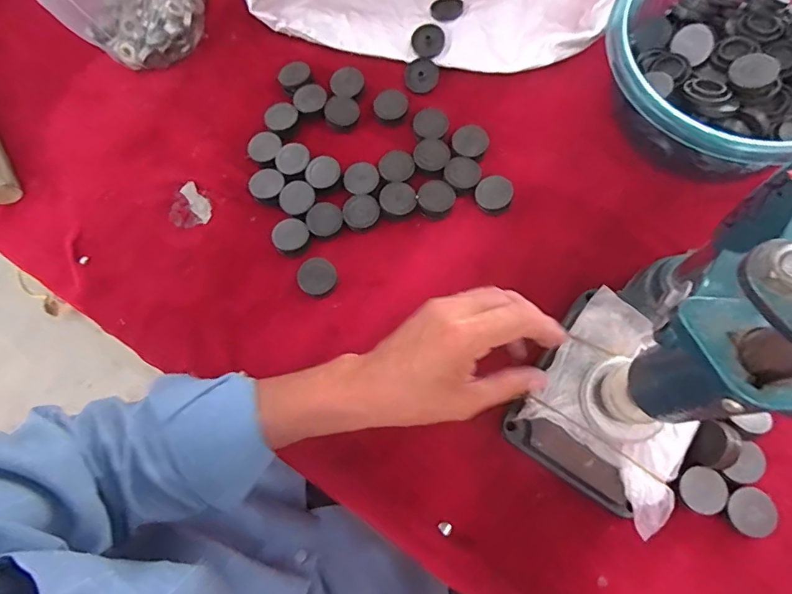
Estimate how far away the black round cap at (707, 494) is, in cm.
36.0
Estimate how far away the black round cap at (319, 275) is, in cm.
42.9
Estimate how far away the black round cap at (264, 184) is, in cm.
46.2
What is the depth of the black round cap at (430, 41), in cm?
48.8
